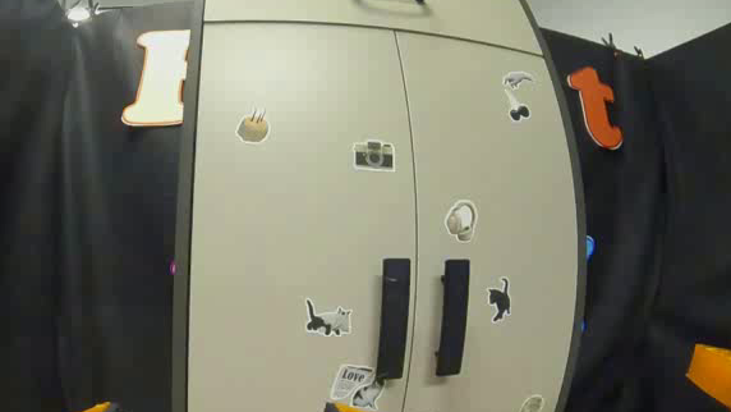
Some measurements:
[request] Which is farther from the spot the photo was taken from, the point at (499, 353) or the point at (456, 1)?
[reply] My answer is the point at (456, 1).
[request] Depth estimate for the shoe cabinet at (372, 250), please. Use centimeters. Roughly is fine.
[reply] Somewhere near 44 cm.
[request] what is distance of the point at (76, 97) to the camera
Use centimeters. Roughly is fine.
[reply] Depth: 78 cm.
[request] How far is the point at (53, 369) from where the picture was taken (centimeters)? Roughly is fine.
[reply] Close to 64 cm.
